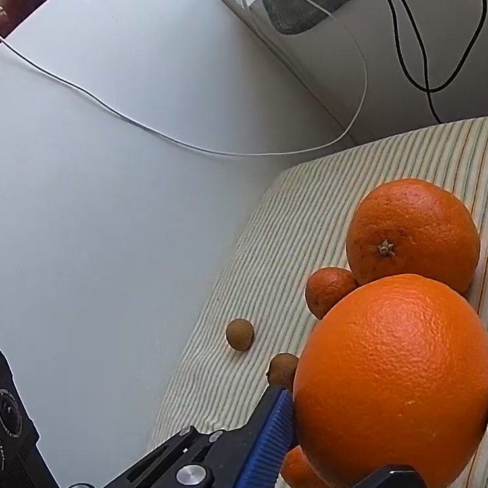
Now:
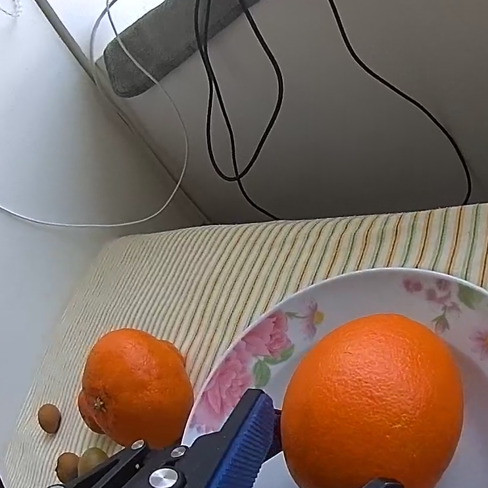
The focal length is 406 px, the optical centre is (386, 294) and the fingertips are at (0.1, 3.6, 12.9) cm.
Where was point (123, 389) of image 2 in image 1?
[422, 223]
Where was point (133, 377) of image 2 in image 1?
[431, 211]
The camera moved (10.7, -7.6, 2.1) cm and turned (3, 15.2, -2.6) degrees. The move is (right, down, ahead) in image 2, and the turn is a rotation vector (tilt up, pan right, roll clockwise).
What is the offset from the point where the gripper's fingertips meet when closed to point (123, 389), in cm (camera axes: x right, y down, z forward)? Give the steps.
Same point in image 1: (422, 223)
Lens distortion: too large to triangulate
Estimated depth ≈ 18.0 cm
Right of the camera ≈ -14.1 cm
Down from the camera ≈ 5.1 cm
From the fingertips = (right, down, depth) − fingertips = (-14.1, 5.1, 18.0) − (0.1, 3.6, 12.9) = (-14.2, 1.5, 5.1) cm
Would the fingertips close on that exact spot? no
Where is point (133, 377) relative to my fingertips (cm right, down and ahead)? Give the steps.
Same point in image 1: (431, 211)
Lens distortion: too large to triangulate
Estimated depth ≈ 18.4 cm
Right of the camera ≈ -13.6 cm
Down from the camera ≈ 4.5 cm
From the fingertips = (right, down, depth) − fingertips = (-13.6, 4.5, 18.4) − (0.1, 3.6, 12.9) = (-13.7, 0.9, 5.5) cm
Would the fingertips close on that exact spot? no
